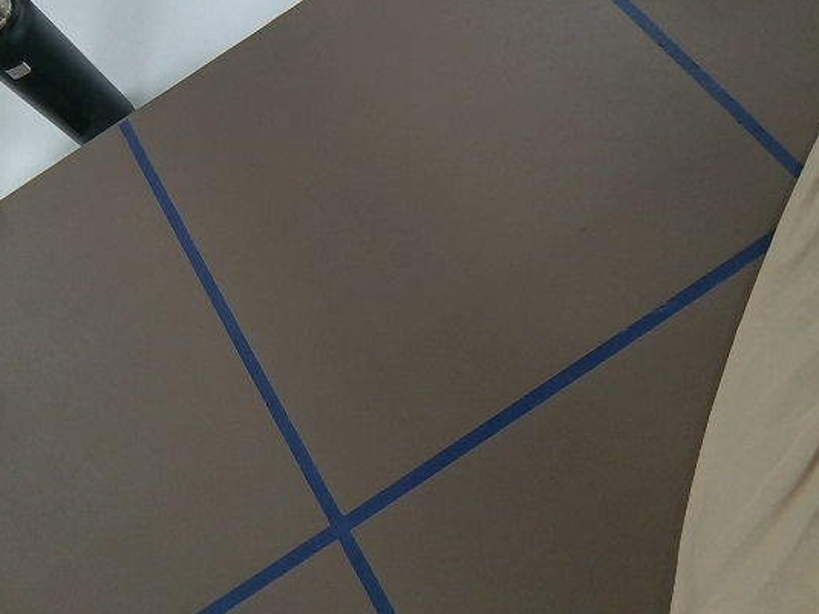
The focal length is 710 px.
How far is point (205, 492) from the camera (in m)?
0.514
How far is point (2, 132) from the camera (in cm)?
75.5
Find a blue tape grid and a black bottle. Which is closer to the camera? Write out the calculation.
Blue tape grid: pixel (340, 524), depth ≈ 48.6 cm
Black bottle: pixel (3, 31), depth ≈ 59.8 cm
Compare the depths: 48.6 < 59.8
Answer: blue tape grid
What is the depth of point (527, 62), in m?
0.575
